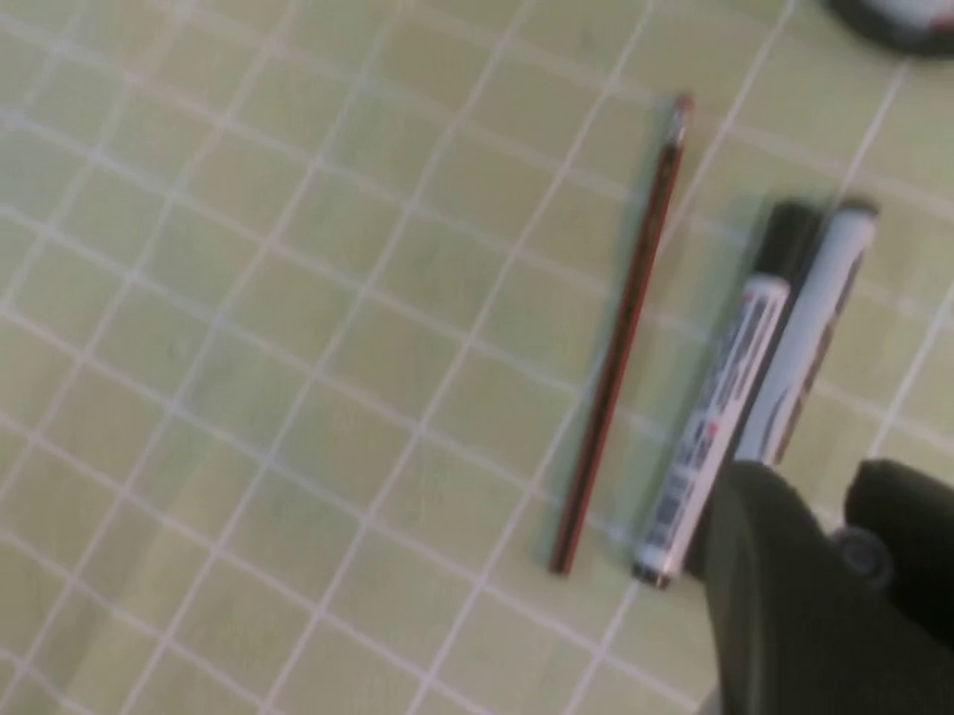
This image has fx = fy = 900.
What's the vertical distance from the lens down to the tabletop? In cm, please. 32.8
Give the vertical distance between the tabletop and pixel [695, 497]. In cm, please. 1.5
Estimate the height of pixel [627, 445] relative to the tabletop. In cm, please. 0.0
